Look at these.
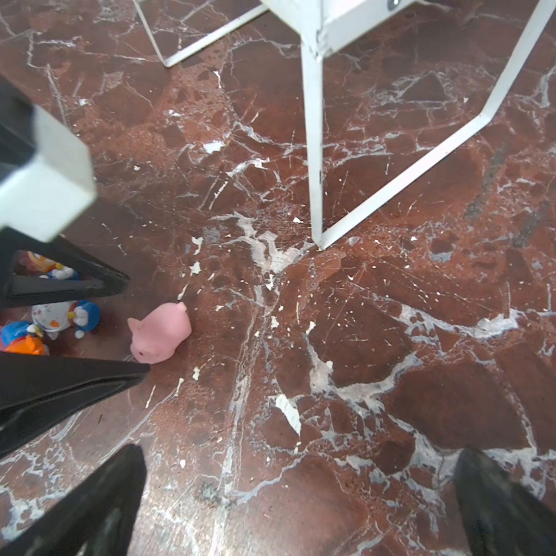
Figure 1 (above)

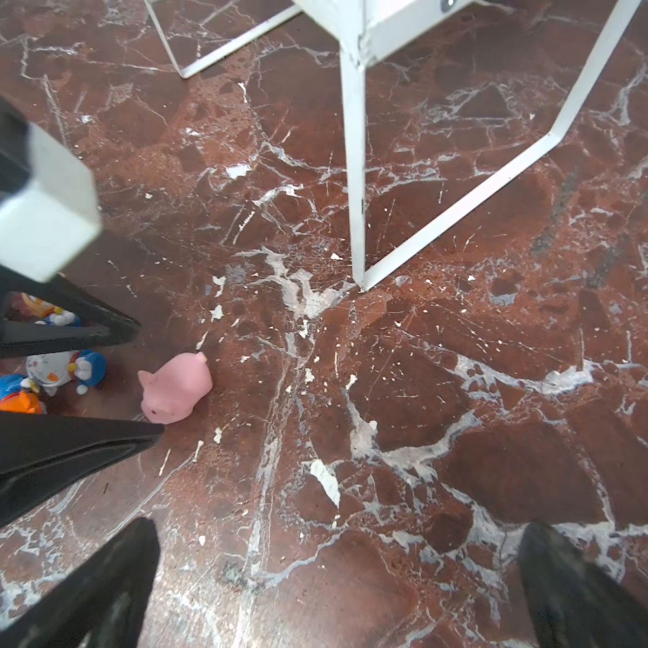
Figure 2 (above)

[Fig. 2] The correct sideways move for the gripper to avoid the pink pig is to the right.
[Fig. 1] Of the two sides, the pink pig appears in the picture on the left.
